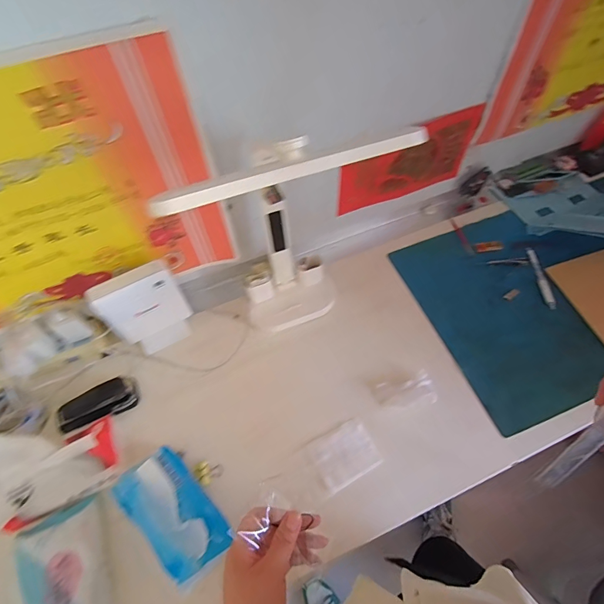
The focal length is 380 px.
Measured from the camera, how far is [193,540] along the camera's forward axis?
18.92 inches

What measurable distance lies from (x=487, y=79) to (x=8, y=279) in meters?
0.80

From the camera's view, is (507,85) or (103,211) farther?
(507,85)

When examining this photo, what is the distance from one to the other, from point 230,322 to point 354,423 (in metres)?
0.28

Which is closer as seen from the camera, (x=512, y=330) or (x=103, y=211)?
(x=103, y=211)

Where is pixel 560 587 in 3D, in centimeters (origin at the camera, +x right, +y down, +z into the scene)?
(62.8, 69.4, 92.7)

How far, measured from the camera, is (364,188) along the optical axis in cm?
69.3

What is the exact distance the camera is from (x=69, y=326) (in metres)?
0.63

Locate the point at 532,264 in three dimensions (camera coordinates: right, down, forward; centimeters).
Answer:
(43.9, -7.1, 72.9)

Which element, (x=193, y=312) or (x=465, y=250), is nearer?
(x=193, y=312)

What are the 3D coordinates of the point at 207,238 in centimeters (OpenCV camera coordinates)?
(-15.4, -10.3, 61.9)

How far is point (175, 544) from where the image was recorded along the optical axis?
0.48 meters

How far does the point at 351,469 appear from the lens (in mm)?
584

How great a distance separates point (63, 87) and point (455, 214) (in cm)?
74.6

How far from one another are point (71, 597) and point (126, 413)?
0.764ft

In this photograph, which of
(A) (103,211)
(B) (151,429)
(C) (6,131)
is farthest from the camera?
(B) (151,429)

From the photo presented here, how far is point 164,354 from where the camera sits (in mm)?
667

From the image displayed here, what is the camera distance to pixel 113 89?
0.41m

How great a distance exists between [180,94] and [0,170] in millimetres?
221

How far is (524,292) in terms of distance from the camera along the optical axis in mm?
707

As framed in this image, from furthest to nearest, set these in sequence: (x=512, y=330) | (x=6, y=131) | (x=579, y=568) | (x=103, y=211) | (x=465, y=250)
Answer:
(x=579, y=568) → (x=465, y=250) → (x=512, y=330) → (x=103, y=211) → (x=6, y=131)

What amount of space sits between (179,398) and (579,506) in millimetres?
1098

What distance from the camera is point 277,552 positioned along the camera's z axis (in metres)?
0.36
